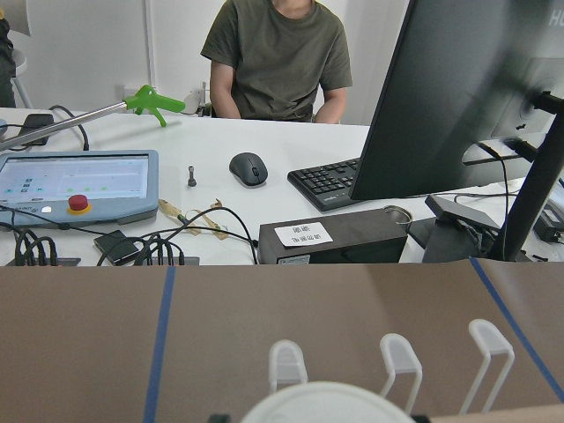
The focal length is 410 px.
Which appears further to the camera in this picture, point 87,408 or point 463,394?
point 463,394

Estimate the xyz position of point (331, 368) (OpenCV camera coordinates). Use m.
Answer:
(0.048, 0.157, 0.403)

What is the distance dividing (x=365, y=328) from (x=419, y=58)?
0.315 metres

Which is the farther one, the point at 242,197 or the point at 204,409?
the point at 242,197

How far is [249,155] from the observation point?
0.881 metres

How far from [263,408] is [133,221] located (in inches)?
23.68

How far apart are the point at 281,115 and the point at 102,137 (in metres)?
0.653

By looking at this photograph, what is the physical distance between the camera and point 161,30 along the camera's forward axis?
81.94 inches

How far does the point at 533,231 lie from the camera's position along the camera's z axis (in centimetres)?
82.5

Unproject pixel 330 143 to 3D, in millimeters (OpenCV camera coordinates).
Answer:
(122, -174, 1061)

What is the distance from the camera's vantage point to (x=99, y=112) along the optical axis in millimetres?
882

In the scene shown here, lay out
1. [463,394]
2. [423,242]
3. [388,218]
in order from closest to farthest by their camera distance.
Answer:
[463,394]
[388,218]
[423,242]

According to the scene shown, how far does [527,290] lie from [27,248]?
641 mm

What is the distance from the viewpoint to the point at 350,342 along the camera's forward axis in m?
0.431

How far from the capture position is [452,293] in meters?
0.508

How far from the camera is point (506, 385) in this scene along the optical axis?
0.410 meters

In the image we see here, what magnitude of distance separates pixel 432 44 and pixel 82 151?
74.0 cm

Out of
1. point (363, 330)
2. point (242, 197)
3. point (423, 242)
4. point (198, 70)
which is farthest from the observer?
point (198, 70)

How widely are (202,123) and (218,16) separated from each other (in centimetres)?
53.7

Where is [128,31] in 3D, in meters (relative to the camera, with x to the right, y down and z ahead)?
(-0.783, -0.905, 2.058)

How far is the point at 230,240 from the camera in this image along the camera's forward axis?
70.4cm

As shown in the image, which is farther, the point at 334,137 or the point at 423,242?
the point at 334,137

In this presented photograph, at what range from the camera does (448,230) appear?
2.366ft
